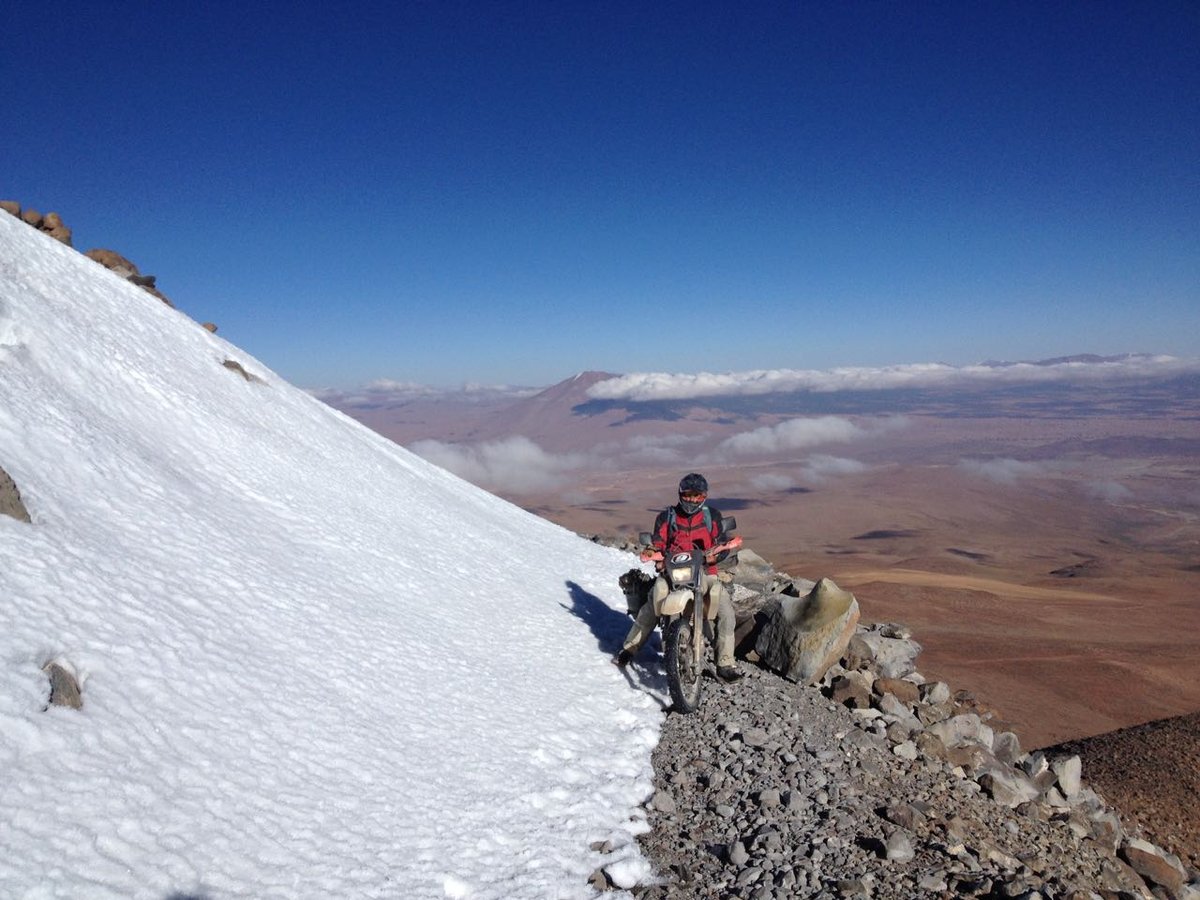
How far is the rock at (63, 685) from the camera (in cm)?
353.9
